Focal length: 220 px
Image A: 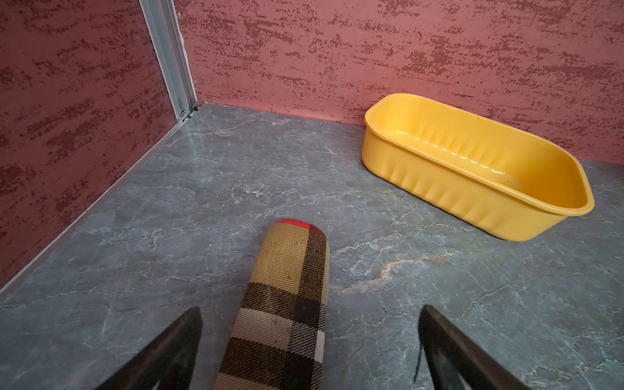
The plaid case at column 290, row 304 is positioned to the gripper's left.
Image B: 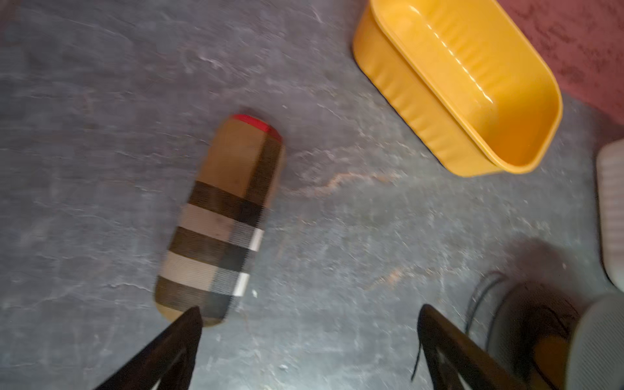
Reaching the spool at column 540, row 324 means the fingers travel 28.9 cm to the right, 17.0 cm down and 11.0 cm forward.
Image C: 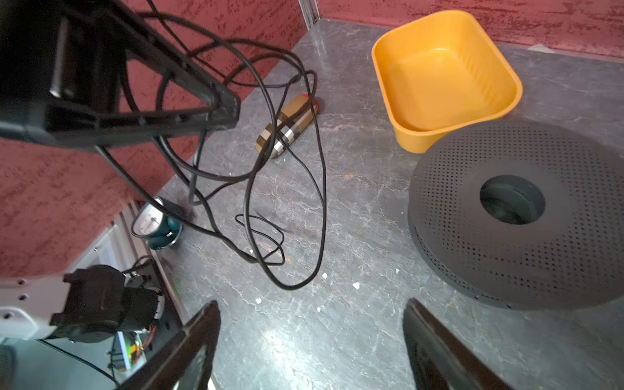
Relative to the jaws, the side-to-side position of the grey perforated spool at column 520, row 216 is 25.4 cm to the right.
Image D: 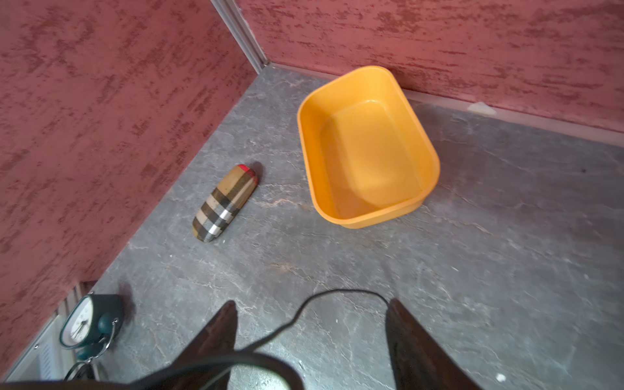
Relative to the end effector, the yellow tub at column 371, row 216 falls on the right.
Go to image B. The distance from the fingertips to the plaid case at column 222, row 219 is 9.9 cm.
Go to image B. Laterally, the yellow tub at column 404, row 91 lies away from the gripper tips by 10.4 cm to the right.
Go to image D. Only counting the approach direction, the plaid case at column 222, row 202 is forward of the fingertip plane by 30.1 cm.
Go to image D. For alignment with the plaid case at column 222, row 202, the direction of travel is left.
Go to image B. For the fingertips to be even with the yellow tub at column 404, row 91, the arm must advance 18.8 cm.
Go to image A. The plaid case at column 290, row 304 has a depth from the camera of 15.1 cm.
